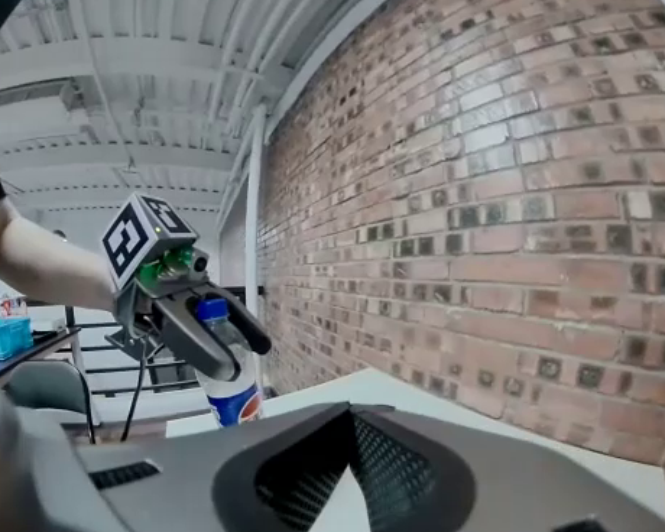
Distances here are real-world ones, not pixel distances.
1. For the log: distance between the spot at x=552, y=281 and the spot at x=243, y=165? No need to be exact.
138 inches.
2. For the log: distance between the spot at x=187, y=119 and the spot at x=307, y=246? No need to be exact.
111 inches.
3. For the log: distance between the spot at x=437, y=127 and the spot at x=346, y=116? No need to be exact.
20 inches.
4. Find the distance between the spot at x=307, y=246 and the camera. No need to be exact.
45 inches.
5. Find how much deeper the spot at x=187, y=119 is than the spot at x=346, y=116 in this image. No need to be exact.
58 inches.
6. Please identify which of the spot at x=243, y=165 and the spot at x=437, y=127 is nearest the camera.
The spot at x=437, y=127.
7. Nearer to camera: the spot at x=552, y=281, or the spot at x=272, y=323?
The spot at x=552, y=281.
